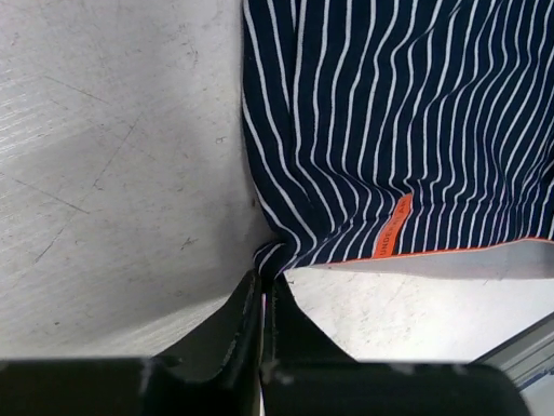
Which object lies further away from the lens, the point at (267, 28) or the point at (526, 26)?
the point at (526, 26)
Work out whether the point at (56, 243) or the point at (507, 359) is the more distant one.
the point at (507, 359)
Say which is nearer to the lens: the point at (154, 214) or the point at (335, 226).
the point at (154, 214)
